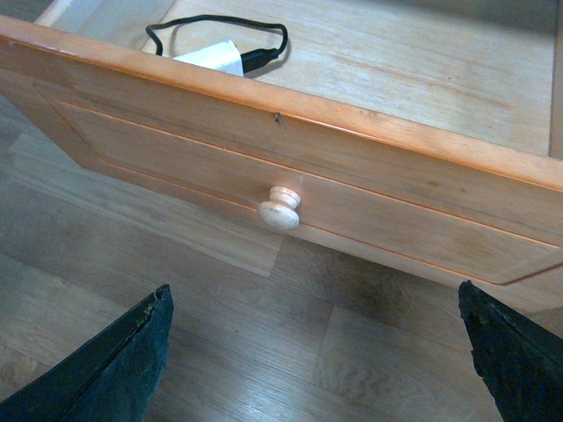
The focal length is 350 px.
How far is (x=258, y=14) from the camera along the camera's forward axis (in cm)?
31.8

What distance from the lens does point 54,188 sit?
601 mm

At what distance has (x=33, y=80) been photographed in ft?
0.62

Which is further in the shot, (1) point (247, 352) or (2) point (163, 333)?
(1) point (247, 352)

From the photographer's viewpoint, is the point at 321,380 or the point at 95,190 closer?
the point at 321,380

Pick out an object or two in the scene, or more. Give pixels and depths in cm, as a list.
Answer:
- charger (213, 57): 25.0 cm
- open drawer (369, 188): 16.9 cm
- knob (280, 208): 19.0 cm

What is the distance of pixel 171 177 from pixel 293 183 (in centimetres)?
9.7

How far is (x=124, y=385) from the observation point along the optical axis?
0.07 meters

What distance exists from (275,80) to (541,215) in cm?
21.3

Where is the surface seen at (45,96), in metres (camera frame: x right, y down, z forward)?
(-0.137, -0.069, 0.201)

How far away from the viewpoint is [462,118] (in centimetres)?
26.7

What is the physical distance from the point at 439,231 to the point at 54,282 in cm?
56.5

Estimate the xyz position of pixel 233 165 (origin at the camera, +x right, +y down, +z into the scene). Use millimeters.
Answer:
(-27, -28, 195)

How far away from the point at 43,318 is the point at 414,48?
593 mm

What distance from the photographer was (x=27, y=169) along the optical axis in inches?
24.36

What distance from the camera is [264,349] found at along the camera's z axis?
486mm

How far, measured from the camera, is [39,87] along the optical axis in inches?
7.64

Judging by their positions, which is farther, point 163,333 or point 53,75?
point 53,75
